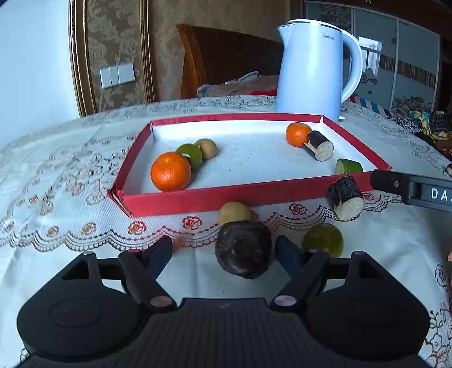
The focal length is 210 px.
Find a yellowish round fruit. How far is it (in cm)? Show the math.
Location: (233, 211)
Opposite edges: (218, 215), (249, 209)
Apparent span = √((249 - 218)² + (215 - 209)²) = 32 px
True span ≈ 2.6 cm
Distance = focal length × true span / apparent span = 210 × 2.6 / 32 = 17.1 cm
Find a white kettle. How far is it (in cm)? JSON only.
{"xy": [310, 83], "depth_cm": 36.0}
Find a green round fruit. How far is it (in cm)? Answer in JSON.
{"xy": [324, 237], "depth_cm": 14.1}
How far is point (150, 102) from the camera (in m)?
1.004
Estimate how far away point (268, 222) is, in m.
0.192
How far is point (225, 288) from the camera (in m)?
0.141
